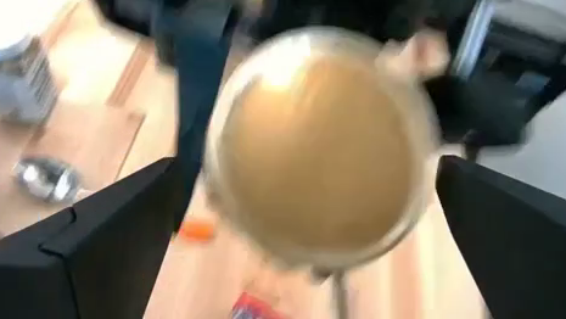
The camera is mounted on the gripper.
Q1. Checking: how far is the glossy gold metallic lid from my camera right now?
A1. About 10cm

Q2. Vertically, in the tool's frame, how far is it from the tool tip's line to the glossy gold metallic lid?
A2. 1cm up

